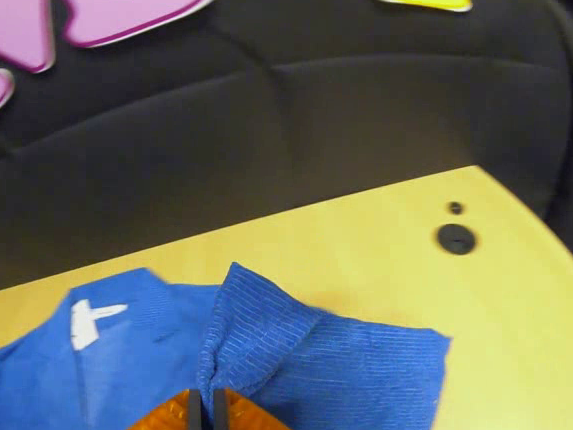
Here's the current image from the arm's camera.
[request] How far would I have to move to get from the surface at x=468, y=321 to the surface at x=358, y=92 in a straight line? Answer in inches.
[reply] approx 11.5 inches
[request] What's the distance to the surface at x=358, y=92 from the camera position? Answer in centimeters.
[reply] Somewhere near 34.1 centimeters.
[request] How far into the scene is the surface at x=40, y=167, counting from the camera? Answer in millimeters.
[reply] Around 314 millimeters.
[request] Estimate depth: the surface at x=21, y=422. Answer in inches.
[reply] Maybe 7.6 inches.
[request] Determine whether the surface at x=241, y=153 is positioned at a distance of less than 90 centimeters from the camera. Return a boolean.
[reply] true
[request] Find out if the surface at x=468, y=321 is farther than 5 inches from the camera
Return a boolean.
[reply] true
